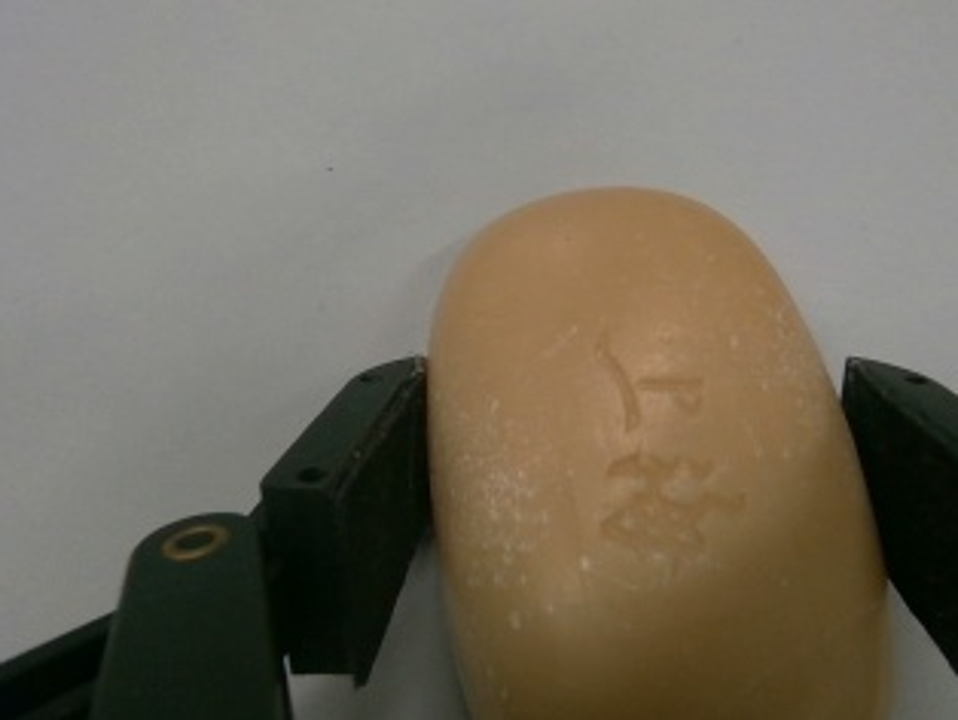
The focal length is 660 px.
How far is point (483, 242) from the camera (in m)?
0.092
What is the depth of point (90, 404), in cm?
10.8
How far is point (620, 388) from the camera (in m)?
0.074
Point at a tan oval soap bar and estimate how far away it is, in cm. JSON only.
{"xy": [657, 523], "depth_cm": 6.8}
